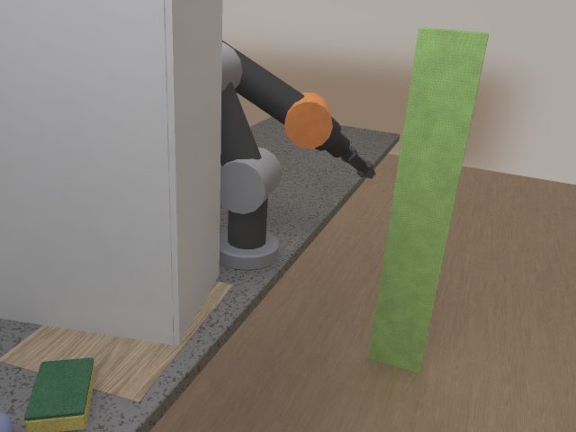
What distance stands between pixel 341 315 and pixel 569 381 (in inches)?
39.45

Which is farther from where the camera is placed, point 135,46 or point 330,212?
point 330,212

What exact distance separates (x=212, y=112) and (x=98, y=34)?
9.49 inches

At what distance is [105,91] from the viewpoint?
2.261 feet

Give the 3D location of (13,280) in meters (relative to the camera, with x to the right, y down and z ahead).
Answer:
(-0.435, 0.102, 0.834)

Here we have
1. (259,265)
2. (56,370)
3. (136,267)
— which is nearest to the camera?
(56,370)

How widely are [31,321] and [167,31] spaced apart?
527mm

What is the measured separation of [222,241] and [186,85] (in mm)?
444

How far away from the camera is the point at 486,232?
11.716 ft

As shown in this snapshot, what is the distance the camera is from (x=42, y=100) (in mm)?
708

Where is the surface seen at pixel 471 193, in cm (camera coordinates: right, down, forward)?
(148.4, -17.9, 426.8)

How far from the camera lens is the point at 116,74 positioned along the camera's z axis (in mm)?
678

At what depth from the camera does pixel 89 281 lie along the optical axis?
2.662 ft

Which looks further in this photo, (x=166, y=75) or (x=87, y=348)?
(x=87, y=348)

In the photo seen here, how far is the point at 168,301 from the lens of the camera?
31.61 inches

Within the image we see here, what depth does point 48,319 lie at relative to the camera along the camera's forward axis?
854 mm

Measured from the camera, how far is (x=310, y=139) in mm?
1129
